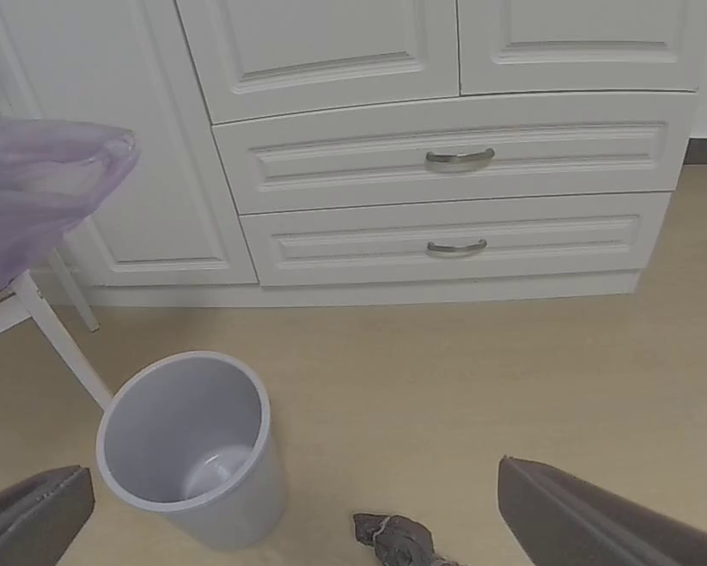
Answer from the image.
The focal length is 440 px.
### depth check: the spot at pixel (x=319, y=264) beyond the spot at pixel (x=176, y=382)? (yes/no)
Yes

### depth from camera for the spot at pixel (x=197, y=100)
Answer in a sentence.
The range from the camera to the spot at pixel (x=197, y=100) is 26in.

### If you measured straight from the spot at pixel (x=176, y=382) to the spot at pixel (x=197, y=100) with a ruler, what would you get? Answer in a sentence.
The spot at pixel (x=197, y=100) lies at a distance from the spot at pixel (x=176, y=382) of about 17in.

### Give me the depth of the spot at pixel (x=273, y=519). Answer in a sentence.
From where the picture was taken, the spot at pixel (x=273, y=519) is about 24in away.

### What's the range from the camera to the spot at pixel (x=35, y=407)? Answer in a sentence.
Relative to the camera, the spot at pixel (x=35, y=407) sits at a depth of 32in.

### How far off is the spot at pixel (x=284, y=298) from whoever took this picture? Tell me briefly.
The depth of the spot at pixel (x=284, y=298) is 38in.

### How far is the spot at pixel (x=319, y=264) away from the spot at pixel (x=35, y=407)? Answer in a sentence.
Going straight from the spot at pixel (x=319, y=264) to the spot at pixel (x=35, y=407) covers 28in.

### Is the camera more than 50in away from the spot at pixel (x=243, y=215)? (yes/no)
No

